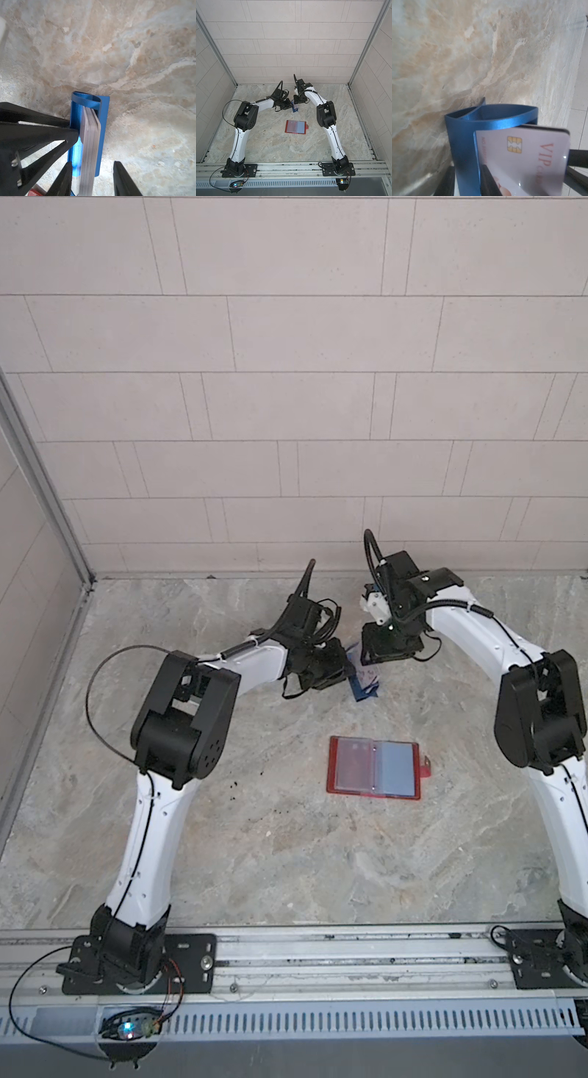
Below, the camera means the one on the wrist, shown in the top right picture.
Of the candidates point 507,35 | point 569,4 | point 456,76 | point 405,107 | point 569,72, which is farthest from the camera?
point 569,72

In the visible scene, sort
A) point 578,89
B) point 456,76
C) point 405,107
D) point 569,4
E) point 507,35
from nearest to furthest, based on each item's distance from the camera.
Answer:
point 405,107, point 456,76, point 507,35, point 569,4, point 578,89

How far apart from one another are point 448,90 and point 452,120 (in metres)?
0.020

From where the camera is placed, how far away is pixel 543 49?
0.212 metres

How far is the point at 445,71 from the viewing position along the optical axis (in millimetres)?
75

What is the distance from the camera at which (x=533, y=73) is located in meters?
0.193

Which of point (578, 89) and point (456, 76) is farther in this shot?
point (578, 89)

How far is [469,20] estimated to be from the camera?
8.6cm

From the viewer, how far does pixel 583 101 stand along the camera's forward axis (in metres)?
0.597

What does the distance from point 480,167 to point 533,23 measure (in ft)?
0.563

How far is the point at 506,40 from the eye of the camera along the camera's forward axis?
12.6cm

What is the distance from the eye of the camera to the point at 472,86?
0.316 feet

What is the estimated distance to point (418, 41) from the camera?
0.195 feet

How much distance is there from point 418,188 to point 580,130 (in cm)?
68.7

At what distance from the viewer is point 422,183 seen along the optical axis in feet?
0.228

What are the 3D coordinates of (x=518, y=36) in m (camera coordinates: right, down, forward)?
(0.030, -0.064, 0.144)

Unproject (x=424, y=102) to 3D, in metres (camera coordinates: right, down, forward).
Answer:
(-0.040, 0.003, 0.065)

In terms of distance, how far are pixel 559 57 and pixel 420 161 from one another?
318 mm

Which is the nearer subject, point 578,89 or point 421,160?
point 421,160

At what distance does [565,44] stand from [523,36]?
0.220m

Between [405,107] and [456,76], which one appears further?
[456,76]

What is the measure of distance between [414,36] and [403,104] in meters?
0.035

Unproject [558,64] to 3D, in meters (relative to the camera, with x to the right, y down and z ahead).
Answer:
(0.144, -0.067, 0.296)
